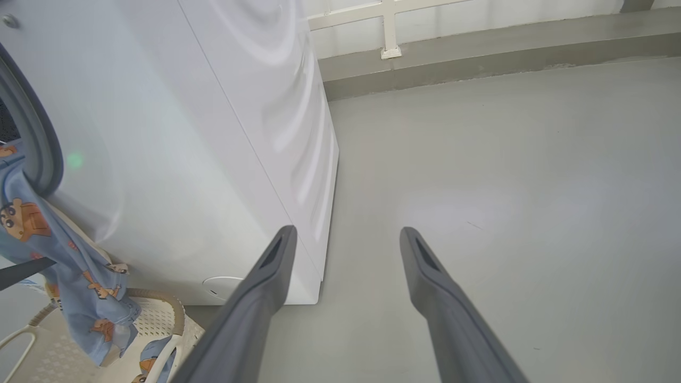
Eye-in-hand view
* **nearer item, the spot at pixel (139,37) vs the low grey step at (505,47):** spot at pixel (139,37)
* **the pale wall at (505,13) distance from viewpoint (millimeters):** 685
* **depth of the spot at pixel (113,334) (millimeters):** 294
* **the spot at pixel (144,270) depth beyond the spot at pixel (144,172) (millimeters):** 120
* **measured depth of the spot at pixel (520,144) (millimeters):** 481
